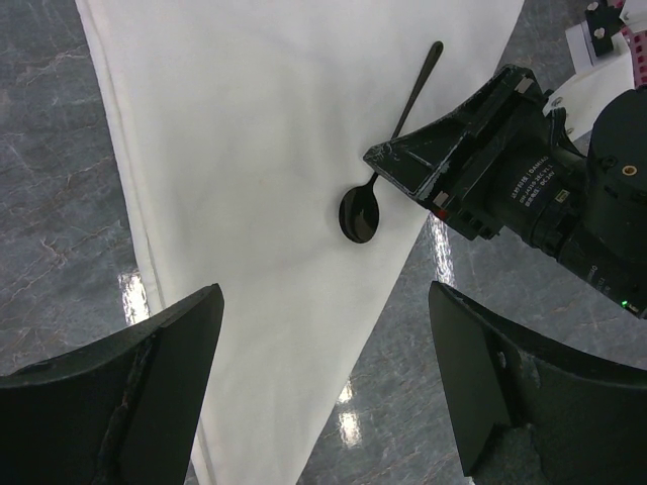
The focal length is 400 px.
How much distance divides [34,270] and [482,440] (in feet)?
0.967

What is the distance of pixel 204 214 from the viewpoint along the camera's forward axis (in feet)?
0.989

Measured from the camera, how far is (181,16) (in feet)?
0.973

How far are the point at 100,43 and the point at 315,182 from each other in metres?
0.184

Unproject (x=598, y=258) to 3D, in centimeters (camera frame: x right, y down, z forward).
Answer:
(13.8, 0.7, 20.0)

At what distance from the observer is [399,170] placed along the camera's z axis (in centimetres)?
29.0

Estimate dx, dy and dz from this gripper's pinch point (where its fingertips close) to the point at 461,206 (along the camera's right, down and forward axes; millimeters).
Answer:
(84, -42, 97)

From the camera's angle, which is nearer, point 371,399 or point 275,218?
point 275,218

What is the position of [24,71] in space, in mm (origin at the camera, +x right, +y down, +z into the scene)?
(-206, -117, 265)

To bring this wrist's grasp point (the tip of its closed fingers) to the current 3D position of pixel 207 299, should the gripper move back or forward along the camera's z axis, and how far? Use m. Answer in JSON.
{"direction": "back", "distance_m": 0.019}

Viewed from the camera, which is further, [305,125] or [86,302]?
[305,125]

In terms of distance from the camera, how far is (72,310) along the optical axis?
0.274m

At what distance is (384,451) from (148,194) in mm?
294

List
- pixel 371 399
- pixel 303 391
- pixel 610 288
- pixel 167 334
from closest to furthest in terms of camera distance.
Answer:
pixel 167 334
pixel 610 288
pixel 303 391
pixel 371 399

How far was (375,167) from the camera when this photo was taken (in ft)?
1.010

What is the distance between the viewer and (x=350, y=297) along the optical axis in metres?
0.340

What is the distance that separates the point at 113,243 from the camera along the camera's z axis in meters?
0.283

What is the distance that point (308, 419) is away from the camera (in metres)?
0.327

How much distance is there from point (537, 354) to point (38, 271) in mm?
305

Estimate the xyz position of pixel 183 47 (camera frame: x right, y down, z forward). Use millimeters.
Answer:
(-110, -148, 297)

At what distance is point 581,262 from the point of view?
0.209 m

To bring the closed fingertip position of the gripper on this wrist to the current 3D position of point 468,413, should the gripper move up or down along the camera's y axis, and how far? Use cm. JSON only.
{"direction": "down", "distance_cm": 2.8}

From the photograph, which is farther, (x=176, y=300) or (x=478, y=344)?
(x=176, y=300)

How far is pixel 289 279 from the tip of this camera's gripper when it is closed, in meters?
0.176

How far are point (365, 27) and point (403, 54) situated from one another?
4.2 cm

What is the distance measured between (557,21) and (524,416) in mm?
481

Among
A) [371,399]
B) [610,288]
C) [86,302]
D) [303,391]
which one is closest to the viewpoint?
[610,288]
